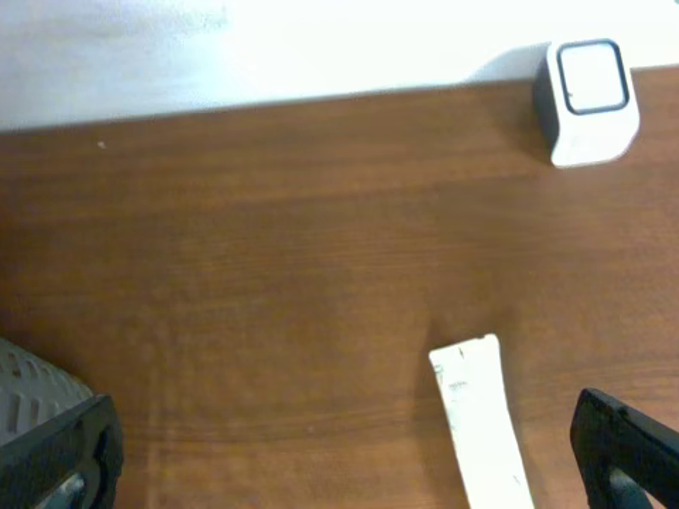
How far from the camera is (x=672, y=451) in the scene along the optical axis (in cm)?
6.9

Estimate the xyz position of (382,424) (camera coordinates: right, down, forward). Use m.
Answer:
(0.042, 0.166, 0.446)

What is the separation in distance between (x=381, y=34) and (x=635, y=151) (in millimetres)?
342

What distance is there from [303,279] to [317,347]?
3.08 inches

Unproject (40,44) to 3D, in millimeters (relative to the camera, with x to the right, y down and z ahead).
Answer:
(-338, -238, 522)

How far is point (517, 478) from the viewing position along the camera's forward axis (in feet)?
1.358

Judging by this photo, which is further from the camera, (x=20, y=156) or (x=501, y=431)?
(x=20, y=156)

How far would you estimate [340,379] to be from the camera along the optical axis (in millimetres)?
466

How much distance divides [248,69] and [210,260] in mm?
243

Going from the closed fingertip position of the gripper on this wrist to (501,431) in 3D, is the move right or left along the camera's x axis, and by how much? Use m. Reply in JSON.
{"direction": "right", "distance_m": 0.147}

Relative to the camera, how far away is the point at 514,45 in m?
0.561

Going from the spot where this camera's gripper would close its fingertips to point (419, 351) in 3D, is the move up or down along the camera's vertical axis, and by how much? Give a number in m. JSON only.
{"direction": "down", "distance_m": 0.066}

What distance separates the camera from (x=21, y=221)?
1.873 ft

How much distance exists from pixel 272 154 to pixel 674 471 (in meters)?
0.559

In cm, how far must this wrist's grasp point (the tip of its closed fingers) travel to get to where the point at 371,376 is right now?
38.2

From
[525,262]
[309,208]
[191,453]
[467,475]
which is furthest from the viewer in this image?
[309,208]

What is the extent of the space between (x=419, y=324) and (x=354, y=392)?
0.097 metres

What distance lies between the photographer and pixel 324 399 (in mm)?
459

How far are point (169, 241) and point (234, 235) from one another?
0.077m

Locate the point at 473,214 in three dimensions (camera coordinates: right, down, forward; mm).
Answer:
(156, -47, 533)

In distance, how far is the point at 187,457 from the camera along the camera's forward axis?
446 mm

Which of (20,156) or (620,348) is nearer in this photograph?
(620,348)

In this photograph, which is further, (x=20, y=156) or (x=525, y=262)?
(x=20, y=156)

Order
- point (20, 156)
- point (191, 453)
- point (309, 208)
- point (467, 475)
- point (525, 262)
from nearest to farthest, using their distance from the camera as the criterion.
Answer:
point (467, 475) → point (191, 453) → point (525, 262) → point (309, 208) → point (20, 156)

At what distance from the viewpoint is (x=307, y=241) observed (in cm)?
53.2

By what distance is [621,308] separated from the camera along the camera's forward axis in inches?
18.71

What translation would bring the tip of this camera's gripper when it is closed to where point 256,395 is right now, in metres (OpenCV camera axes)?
(-0.085, 0.108, 0.370)
